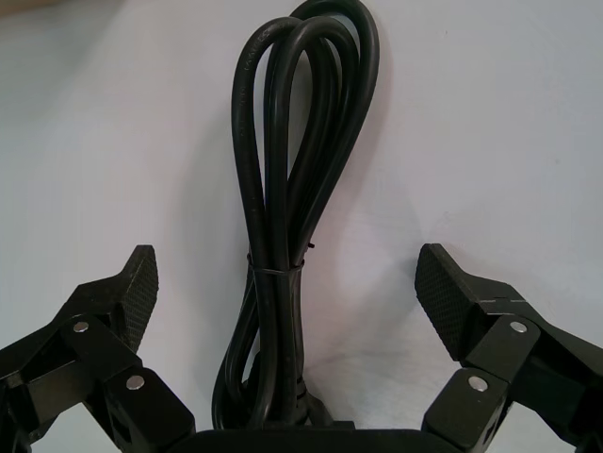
- the spot at (548,122) range from camera: 15.3 cm
- Euclidean distance the spot at (565,262) to the spot at (332,151): 9.5 cm
- larger camera distance the spot at (489,310) or the spot at (154,206): the spot at (154,206)
- the spot at (565,262) or the spot at (127,251) nearer camera: the spot at (565,262)
- the spot at (400,140) depth value: 16.9 cm
- the spot at (332,151) distance from lens: 15.6 cm
- distance the spot at (154,206) to the spot at (548,122): 17.7 cm
